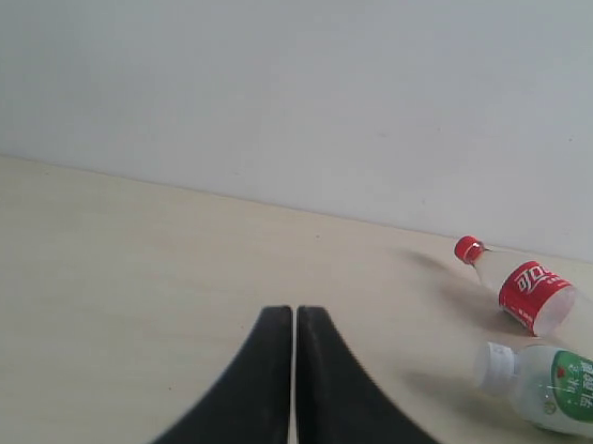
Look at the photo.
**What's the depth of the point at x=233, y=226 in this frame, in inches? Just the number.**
24.7

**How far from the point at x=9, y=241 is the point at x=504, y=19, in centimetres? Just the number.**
57.2

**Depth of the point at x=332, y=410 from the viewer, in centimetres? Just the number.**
7.7

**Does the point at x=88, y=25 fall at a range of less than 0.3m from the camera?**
No.

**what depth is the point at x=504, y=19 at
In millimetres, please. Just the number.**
592

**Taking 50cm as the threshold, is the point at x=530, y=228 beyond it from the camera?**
Yes.

